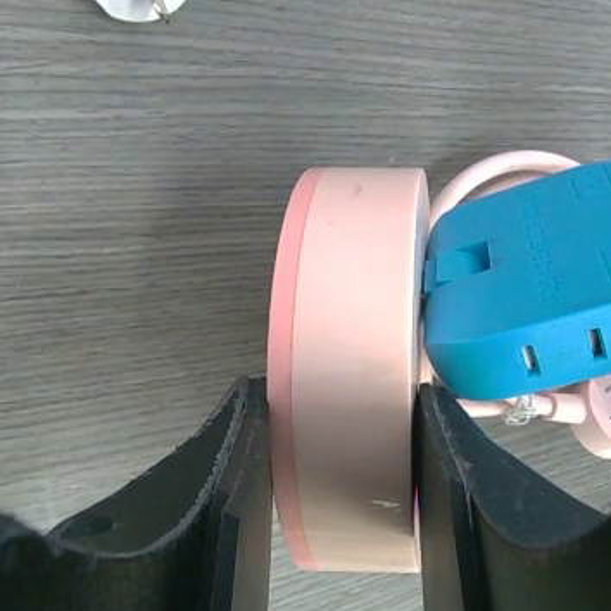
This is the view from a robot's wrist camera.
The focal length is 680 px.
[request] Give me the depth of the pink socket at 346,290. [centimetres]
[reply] 12.9 centimetres
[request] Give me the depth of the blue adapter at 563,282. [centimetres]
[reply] 13.3 centimetres
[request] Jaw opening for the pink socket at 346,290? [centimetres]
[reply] 2.8 centimetres
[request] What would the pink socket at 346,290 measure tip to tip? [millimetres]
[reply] 85 millimetres
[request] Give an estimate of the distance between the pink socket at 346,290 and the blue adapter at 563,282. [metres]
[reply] 0.043 metres
